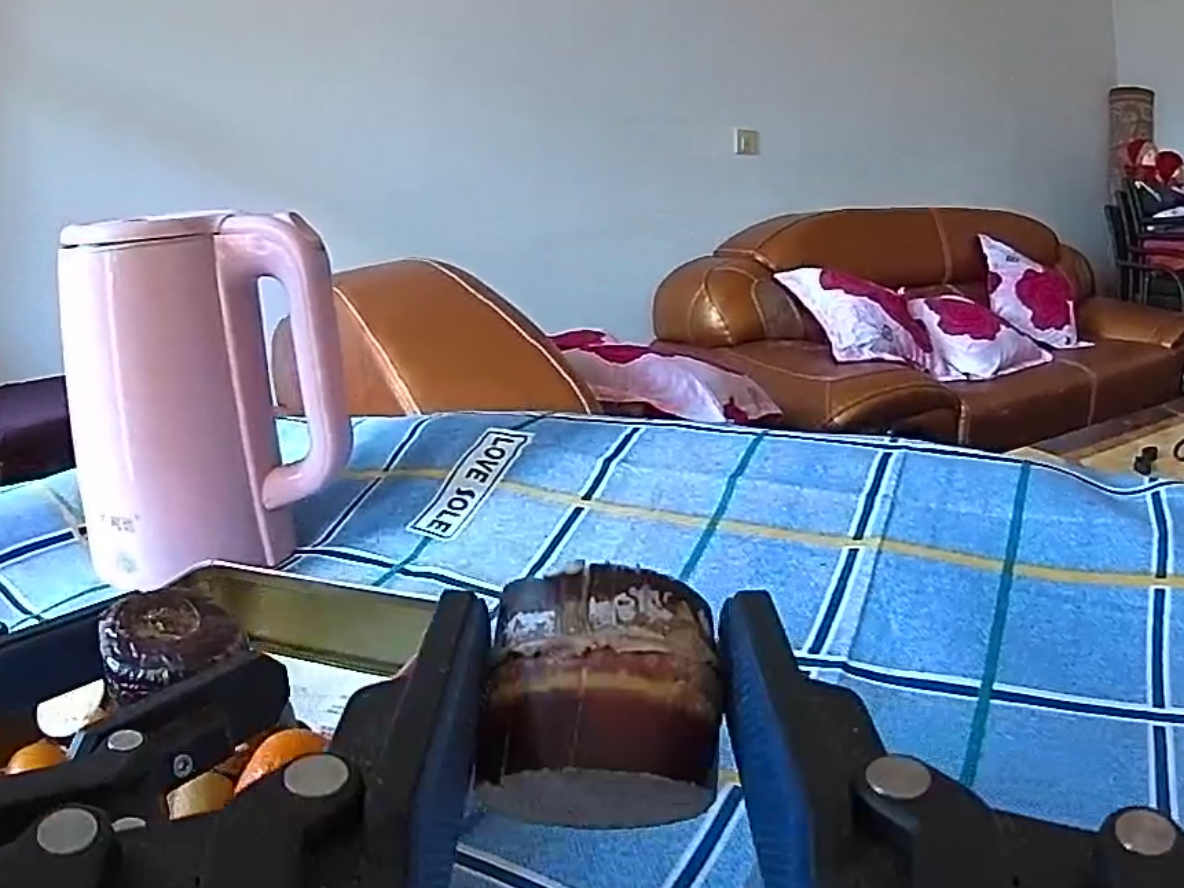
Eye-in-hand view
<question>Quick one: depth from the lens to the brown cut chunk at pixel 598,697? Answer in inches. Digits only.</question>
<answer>4</answer>
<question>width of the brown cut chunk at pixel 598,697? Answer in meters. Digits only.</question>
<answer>0.03</answer>
